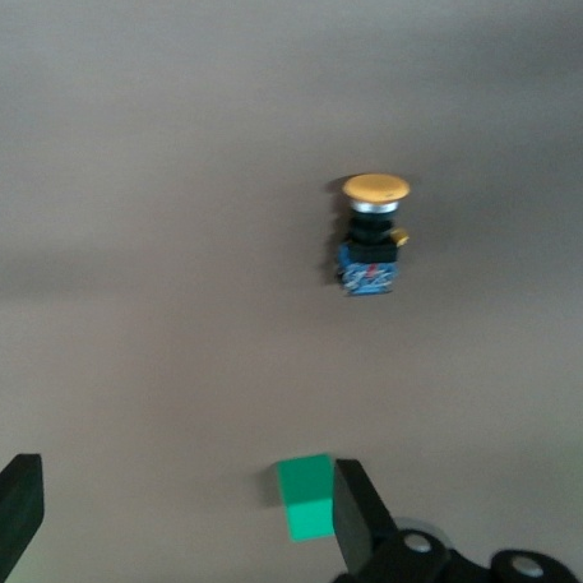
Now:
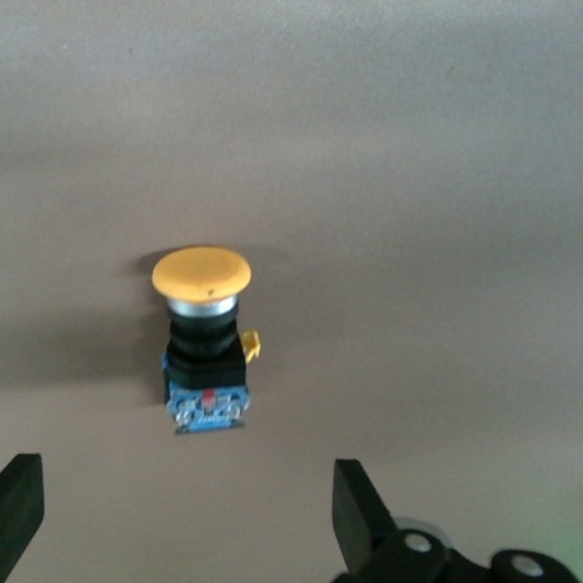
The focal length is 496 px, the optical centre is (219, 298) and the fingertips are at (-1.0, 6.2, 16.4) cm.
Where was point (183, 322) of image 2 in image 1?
[362, 216]
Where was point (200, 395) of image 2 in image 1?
[367, 268]
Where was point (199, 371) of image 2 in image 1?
[369, 250]
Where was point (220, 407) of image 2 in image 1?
[378, 277]
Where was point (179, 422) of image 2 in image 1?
[350, 288]
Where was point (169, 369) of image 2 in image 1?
[345, 252]
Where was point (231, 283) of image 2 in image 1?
[398, 192]
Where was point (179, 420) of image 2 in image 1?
[350, 286]
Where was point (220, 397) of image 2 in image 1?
[379, 270]
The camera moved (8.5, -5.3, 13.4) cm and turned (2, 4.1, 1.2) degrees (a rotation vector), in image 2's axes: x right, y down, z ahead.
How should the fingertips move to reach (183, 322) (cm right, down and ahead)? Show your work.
In image 1: (362, 216)
Lens distortion: small
With the camera's turn undone = (362, 216) rotated by (-2, -4.1, -1.2) degrees = (322, 232)
Shift in x = 322 - 183 = 139 px
Pixels from centre = 322 - 219 = 103 px
Depth = (focal length × move right - pixels from centre × move ahead) / shift = (496 × 8.5 - 103 × 13.4) / 139 = (4216 - 1380.2) / 139 = 2835.8 / 139 = 20.4 cm
Right of the camera = (x - centre x) × depth / focal length = (183 - 219) × 20.4 / 496 = -1.5 cm
Down from the camera = (y - centre y) × depth / focal length = (322 - 298) × 20.4 / 496 = 1.0 cm
From the fingertips = (right, down, depth) - fingertips = (-1.5, 1.0, 20.4) - (-1.0, 6.2, 16.4) = (-0.5, -5.2, 4.0) cm
Between the fingers? no
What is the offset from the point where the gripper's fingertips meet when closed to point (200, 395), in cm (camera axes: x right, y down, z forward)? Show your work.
In image 1: (367, 268)
Lens distortion: small
With the camera's turn undone = (367, 268) rotated by (-2, -4.1, -1.2) degrees = (328, 283)
Shift in x = 328 - 200 = 128 px
Pixels from centre = 328 - 219 = 109 px
Depth = (focal length × move right - pixels from centre × move ahead) / shift = (496 × 8.5 - 109 × 13.4) / 128 = (4216 - 1460.6) / 128 = 2755.4 / 128 = 21.5 cm
Right of the camera = (x - centre x) × depth / focal length = (200 - 219) × 21.5 / 496 = -0.8 cm
Down from the camera = (y - centre y) × depth / focal length = (395 - 298) × 21.5 / 496 = 4.2 cm
From the fingertips = (right, down, depth) - fingertips = (-0.8, 4.2, 21.5) - (-1.0, 6.2, 16.4) = (0.2, -2.0, 5.1) cm
Between the fingers? no
